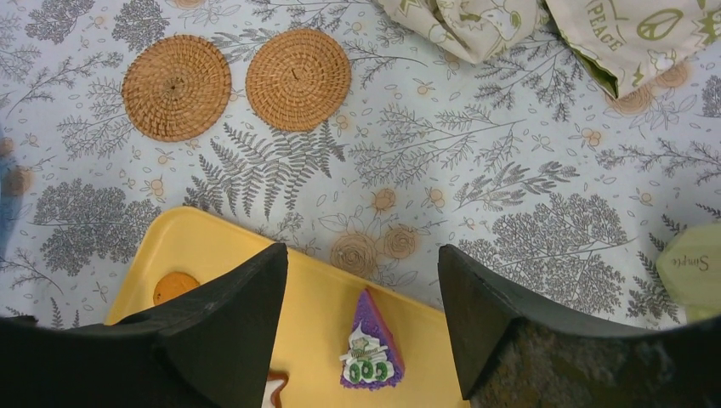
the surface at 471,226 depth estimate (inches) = 12.3
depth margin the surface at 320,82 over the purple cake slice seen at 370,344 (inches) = 2.6
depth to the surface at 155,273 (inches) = 12.7
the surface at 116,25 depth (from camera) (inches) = 14.5
